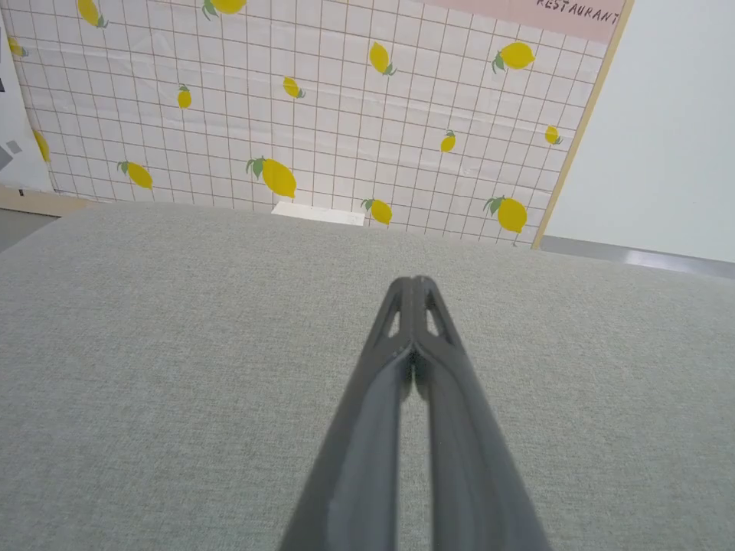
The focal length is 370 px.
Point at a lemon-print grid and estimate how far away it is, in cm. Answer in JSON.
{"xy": [354, 135], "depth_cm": 85.3}
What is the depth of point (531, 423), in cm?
22.9
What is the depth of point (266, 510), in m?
0.169
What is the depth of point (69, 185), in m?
0.918
